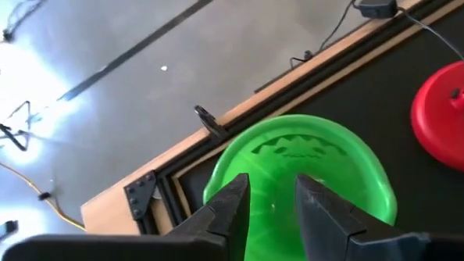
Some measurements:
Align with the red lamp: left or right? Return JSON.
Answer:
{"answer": "right"}
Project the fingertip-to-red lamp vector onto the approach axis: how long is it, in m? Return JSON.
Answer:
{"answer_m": 0.206}
